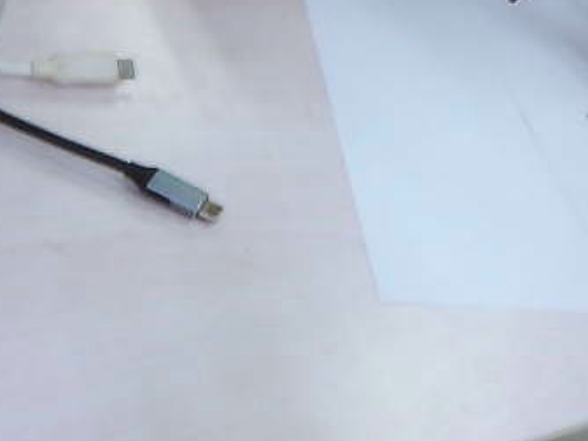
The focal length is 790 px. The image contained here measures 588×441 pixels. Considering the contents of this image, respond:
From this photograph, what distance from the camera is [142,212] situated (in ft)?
0.920

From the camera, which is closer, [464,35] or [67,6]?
[67,6]

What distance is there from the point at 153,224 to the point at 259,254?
3.8cm

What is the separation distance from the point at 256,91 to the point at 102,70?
6.6 cm

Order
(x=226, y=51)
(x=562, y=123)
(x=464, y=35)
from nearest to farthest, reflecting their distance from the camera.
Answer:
(x=226, y=51) → (x=562, y=123) → (x=464, y=35)

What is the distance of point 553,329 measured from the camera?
0.961 ft

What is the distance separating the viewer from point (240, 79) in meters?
0.348

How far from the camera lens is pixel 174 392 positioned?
0.774 feet

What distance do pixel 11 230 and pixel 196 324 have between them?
0.068 m

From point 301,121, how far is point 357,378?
12.7 cm

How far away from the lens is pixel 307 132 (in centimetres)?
33.6

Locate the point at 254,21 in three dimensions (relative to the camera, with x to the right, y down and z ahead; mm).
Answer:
(-19, -96, 382)

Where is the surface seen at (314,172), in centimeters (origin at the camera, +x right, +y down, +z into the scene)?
(0.8, -1.9, 31.9)

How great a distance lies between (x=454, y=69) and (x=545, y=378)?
0.599ft

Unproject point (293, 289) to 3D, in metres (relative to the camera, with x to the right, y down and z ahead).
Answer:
(0.000, 0.024, 0.274)

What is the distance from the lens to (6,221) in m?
0.263

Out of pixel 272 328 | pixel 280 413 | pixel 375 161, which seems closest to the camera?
pixel 280 413

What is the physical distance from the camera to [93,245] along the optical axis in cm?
26.5

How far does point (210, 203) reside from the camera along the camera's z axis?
28.7 cm

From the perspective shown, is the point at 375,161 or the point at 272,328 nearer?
the point at 272,328

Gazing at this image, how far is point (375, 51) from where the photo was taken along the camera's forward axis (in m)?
0.393

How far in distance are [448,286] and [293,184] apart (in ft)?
0.235

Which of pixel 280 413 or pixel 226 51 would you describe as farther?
pixel 226 51
